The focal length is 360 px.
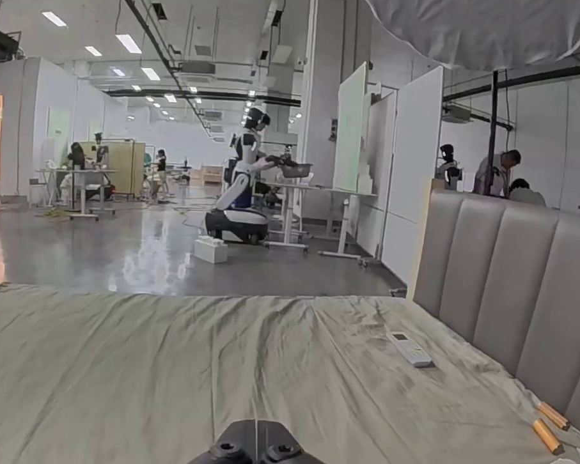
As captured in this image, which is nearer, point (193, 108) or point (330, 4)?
point (330, 4)

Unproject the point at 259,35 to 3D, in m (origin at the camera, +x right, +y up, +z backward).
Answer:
(-0.582, 4.251, -7.127)

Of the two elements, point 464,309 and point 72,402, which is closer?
point 72,402

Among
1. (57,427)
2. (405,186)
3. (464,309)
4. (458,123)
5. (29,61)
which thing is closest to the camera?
(57,427)

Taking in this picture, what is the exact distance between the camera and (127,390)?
49.8cm

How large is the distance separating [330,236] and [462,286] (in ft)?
13.610

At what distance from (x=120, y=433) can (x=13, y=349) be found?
33.8 centimetres

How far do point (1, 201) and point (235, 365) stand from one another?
24.025 ft

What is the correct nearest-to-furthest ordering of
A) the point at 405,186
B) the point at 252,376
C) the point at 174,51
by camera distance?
the point at 252,376
the point at 405,186
the point at 174,51

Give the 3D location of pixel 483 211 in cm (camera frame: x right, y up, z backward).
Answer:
(46.9, 5.9, -80.8)

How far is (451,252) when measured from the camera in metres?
0.916

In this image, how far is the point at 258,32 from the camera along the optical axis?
712.3cm

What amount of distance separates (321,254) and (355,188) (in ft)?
2.644

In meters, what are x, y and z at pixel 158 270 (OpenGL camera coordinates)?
(-1.105, -0.314, -2.899)

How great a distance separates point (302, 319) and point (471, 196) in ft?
1.785

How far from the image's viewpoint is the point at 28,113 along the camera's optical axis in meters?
5.490

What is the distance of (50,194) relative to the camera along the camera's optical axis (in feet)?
18.516

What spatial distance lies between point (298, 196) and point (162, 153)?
315.9 centimetres

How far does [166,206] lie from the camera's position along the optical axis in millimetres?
6399

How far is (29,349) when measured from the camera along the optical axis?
54.8 cm

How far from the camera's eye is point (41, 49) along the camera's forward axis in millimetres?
5744

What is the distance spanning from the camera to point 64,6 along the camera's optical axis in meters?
5.323

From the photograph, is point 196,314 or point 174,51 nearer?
point 196,314
